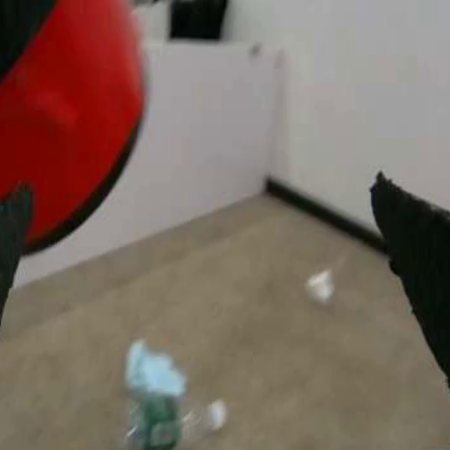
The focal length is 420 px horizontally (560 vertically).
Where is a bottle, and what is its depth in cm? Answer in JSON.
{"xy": [163, 427], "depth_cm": 61.9}
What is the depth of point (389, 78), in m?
1.236
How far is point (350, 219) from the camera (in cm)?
136.0
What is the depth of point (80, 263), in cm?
103.0
